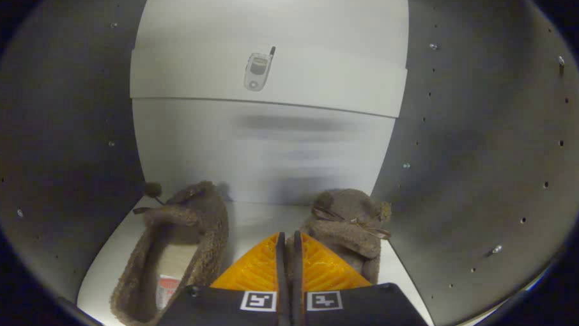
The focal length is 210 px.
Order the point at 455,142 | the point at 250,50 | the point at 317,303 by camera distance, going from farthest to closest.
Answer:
1. the point at 250,50
2. the point at 455,142
3. the point at 317,303

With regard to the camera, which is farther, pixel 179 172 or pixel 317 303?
pixel 179 172

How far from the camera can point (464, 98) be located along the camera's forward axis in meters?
0.129

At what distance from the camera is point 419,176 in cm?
20.0

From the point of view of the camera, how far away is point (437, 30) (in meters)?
0.138

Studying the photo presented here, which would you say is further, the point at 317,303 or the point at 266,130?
the point at 266,130

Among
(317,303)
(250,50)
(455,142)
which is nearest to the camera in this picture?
(317,303)

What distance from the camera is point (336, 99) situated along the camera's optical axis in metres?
0.236

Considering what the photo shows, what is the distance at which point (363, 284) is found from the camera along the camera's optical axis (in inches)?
3.24

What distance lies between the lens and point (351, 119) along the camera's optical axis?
249 millimetres

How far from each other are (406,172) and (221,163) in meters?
0.235

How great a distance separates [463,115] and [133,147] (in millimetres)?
392

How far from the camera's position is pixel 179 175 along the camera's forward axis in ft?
0.898

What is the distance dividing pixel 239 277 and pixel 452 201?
0.596ft

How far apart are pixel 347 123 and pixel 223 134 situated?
155mm

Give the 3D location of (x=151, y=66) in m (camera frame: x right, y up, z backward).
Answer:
(-0.176, 0.136, -0.195)

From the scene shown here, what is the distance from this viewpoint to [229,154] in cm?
26.2

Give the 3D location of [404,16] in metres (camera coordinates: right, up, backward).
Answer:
(0.154, 0.223, -0.179)

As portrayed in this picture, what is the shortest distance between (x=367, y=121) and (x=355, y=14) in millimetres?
162

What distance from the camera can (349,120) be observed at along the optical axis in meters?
0.250

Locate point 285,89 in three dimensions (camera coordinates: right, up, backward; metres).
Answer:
(-0.005, 0.096, -0.227)

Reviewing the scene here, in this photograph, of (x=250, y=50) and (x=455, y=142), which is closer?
(x=455, y=142)

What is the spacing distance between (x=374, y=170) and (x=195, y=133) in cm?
25.3
